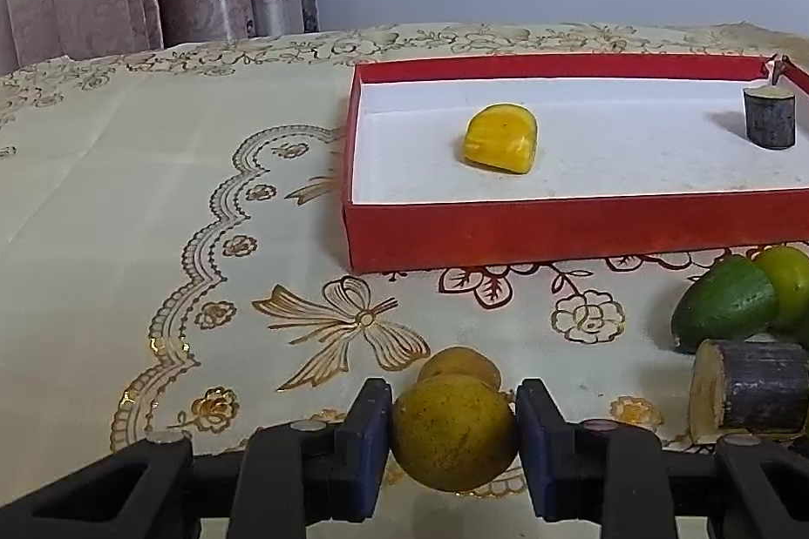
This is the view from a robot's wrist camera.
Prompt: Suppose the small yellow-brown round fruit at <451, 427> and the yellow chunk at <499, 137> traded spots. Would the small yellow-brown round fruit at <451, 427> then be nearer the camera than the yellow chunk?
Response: No

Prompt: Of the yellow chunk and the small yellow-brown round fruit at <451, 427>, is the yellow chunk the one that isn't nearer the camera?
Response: Yes

